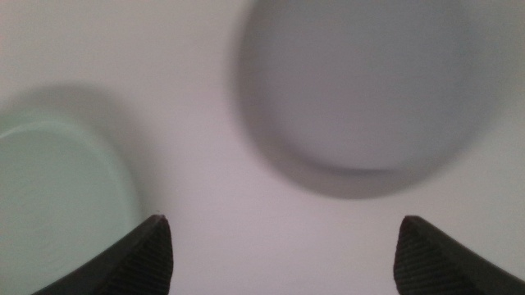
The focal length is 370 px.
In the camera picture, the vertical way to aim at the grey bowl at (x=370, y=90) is up.
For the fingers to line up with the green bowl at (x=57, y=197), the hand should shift 17.1 cm to the left.
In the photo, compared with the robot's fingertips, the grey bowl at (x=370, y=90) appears higher.
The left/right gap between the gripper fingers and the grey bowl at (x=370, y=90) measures 7.2 cm to the right.
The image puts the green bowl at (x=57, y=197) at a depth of 29.7 cm.
